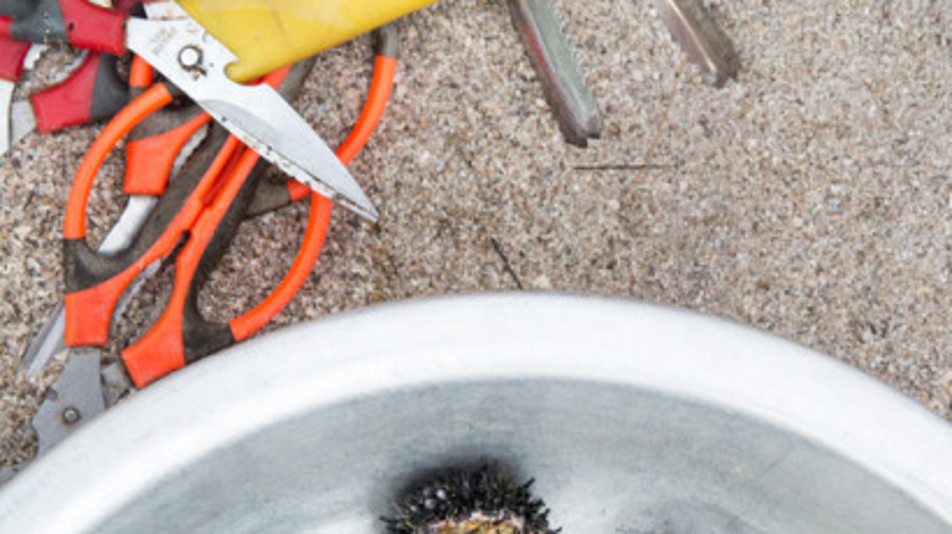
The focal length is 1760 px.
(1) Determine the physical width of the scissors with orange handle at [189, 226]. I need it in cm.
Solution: 9.7 centimeters
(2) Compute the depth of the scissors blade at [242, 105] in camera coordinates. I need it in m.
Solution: 0.666 meters
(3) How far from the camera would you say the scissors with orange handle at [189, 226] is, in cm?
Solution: 67.9 centimeters
